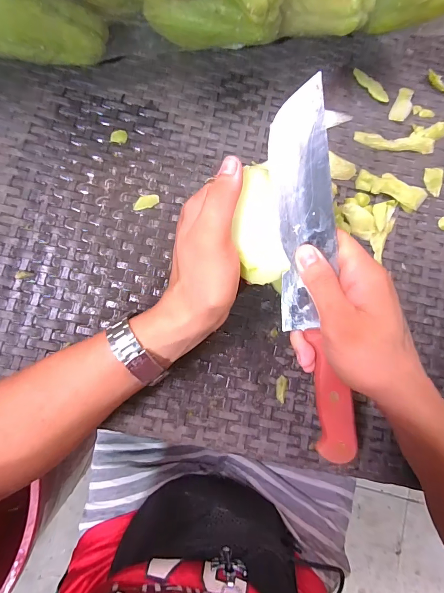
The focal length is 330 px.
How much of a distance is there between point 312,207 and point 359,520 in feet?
3.457

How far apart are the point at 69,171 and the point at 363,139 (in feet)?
1.041

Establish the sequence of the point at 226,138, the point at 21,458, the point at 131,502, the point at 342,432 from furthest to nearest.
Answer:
the point at 131,502 → the point at 226,138 → the point at 342,432 → the point at 21,458

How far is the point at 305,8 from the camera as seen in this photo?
0.971ft

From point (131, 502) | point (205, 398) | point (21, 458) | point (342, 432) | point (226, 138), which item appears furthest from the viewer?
point (131, 502)

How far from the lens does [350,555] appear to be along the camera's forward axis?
90.8 cm

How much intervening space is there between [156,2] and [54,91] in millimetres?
135

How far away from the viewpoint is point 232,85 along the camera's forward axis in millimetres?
360

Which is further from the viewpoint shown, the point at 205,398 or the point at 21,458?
the point at 205,398

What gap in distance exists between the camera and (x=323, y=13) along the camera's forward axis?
291 millimetres

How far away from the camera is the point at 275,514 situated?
454 millimetres

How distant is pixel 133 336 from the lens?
24.5 cm

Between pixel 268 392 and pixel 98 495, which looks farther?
pixel 98 495

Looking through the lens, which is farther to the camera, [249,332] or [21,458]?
[249,332]

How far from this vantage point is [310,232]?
0.250 metres

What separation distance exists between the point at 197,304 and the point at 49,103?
0.282 m

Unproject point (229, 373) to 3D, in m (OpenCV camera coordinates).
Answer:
(0.008, 0.074, 0.319)

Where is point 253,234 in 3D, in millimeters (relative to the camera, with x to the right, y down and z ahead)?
(25, -49, 256)

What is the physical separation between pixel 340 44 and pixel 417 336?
13.32 inches

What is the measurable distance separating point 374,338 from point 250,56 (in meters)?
0.343

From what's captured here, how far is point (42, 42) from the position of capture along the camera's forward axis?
0.281m

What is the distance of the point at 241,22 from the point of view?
0.993 feet

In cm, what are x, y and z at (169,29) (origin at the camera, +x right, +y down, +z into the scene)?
(-5.3, -26.8, 32.3)
